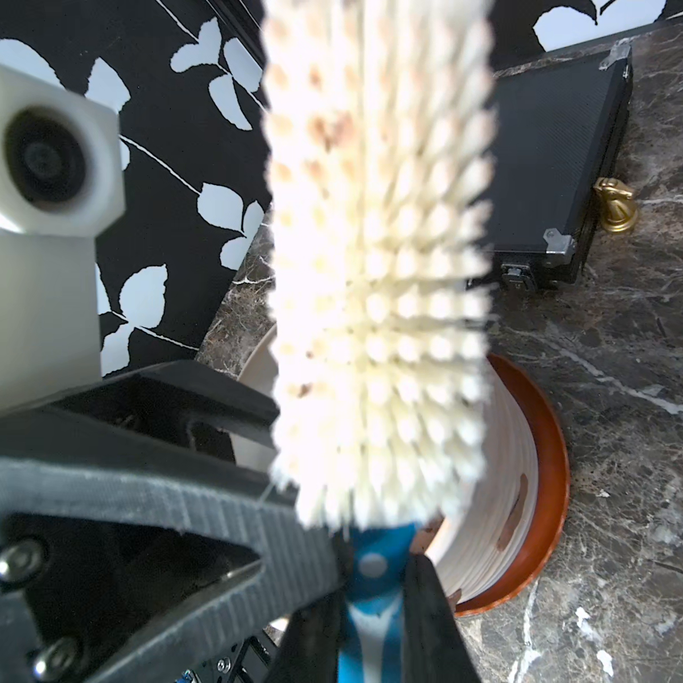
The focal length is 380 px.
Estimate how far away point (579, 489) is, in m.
0.297
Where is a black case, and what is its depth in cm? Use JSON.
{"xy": [563, 105], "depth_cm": 35.7}
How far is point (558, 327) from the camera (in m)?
0.348
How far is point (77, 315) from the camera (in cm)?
10.7
